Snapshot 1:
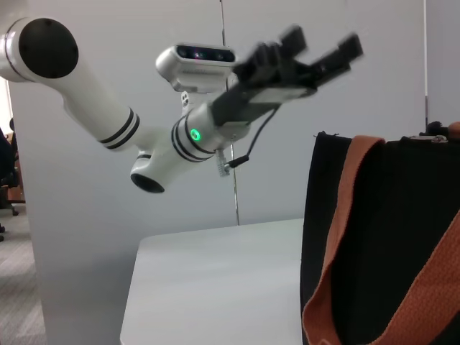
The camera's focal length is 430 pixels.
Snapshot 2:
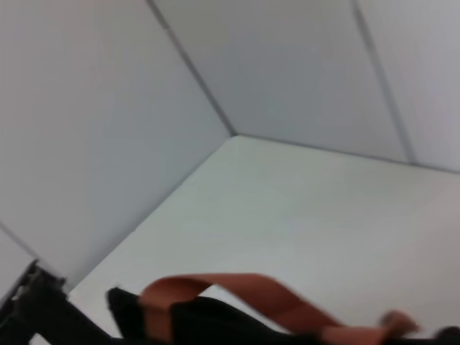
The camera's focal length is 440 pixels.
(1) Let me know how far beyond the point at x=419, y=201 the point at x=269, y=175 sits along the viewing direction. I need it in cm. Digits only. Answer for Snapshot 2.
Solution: 19.6
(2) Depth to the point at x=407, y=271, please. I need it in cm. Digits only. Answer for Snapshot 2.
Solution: 43.2
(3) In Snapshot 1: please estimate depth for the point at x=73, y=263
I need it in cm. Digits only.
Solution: 82.9
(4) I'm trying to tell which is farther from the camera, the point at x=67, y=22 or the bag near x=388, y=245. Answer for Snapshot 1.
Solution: point at x=67, y=22
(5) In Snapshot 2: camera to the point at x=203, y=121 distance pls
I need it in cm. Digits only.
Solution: 84.5
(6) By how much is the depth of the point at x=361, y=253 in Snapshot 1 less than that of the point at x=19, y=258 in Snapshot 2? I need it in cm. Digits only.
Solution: 40.3
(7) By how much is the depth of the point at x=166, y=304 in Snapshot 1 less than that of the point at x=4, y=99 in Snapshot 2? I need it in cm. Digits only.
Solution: 13.2
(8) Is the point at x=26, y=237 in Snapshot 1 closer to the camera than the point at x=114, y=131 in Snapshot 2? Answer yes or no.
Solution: No.
